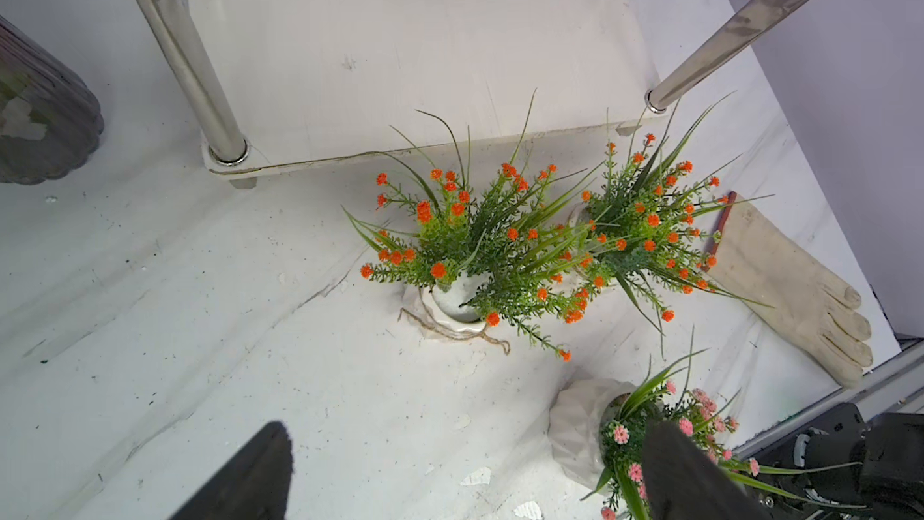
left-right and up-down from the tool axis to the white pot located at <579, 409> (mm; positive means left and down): -93, 247
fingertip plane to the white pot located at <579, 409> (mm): 209
